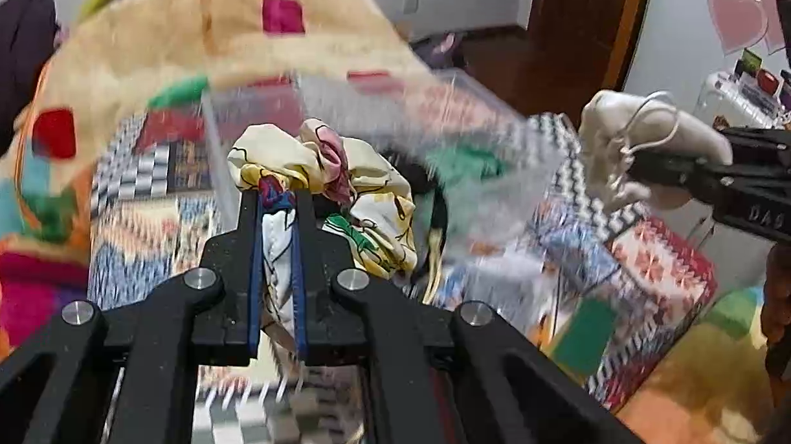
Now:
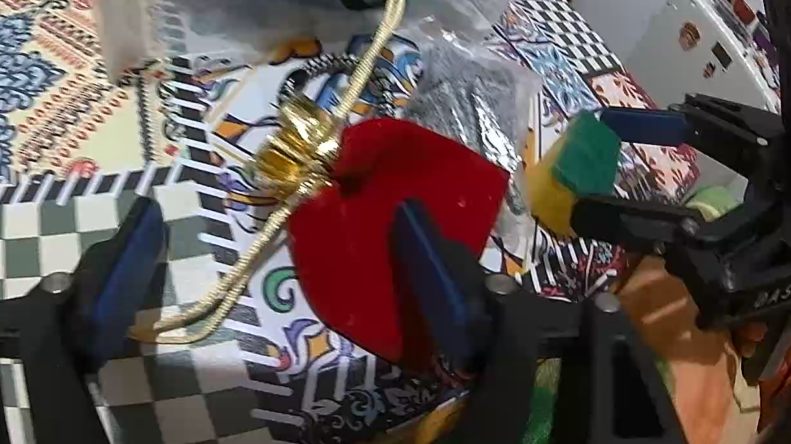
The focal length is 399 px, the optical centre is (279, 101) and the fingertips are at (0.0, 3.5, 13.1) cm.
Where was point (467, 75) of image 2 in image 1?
[494, 297]
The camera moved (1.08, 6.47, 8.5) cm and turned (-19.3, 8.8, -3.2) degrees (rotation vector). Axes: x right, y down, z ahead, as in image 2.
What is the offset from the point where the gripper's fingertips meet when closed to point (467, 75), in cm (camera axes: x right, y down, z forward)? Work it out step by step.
Match in image 1: (494, 297)
Lens distortion: too large to triangulate
Depth: about 15.6 cm
Right of the camera: about 8.0 cm
Down from the camera: about -1.1 cm
From the fingertips = (right, down, depth) - fingertips = (8.0, -1.1, 15.6) - (0.0, 3.5, 13.1) = (8.0, -4.6, 2.5) cm
Is that point where the fingertips would close? no
